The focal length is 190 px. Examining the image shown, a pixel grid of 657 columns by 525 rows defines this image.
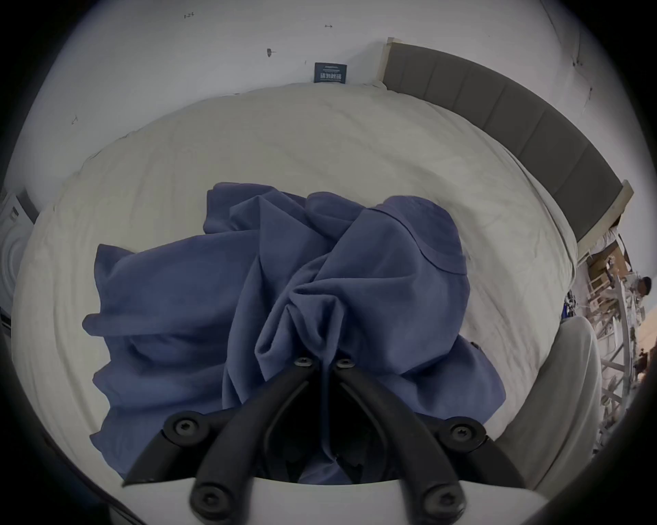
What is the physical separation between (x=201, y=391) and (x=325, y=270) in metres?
0.127

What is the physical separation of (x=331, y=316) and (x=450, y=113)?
2.698 feet

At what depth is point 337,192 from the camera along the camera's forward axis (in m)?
0.211

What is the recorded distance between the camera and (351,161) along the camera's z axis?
247 millimetres

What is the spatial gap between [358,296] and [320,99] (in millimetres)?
575

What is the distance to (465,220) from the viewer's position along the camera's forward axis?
22.2 cm

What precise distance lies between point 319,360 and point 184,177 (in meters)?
0.283

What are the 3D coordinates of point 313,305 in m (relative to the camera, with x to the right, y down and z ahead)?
(-0.008, 0.022, 0.103)

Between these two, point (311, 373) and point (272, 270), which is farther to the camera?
point (272, 270)

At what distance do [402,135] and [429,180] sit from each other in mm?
157

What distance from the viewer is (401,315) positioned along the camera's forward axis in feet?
0.341

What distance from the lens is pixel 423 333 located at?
0.352 feet

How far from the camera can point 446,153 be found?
12.58 inches

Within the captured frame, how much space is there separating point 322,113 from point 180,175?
31.6cm

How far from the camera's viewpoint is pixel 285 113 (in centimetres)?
34.0

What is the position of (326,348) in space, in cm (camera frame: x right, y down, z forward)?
(-0.1, 4.5, 9.6)

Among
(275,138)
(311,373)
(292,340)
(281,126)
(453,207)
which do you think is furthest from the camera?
(281,126)

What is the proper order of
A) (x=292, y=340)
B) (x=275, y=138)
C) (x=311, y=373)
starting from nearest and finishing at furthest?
1. (x=311, y=373)
2. (x=292, y=340)
3. (x=275, y=138)

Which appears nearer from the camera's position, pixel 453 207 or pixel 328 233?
pixel 328 233

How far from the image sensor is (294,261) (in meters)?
0.137

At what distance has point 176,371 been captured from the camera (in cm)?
10.5

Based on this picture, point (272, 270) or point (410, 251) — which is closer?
point (410, 251)

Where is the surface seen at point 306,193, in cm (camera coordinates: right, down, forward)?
(-2.4, -7.7, 20.5)
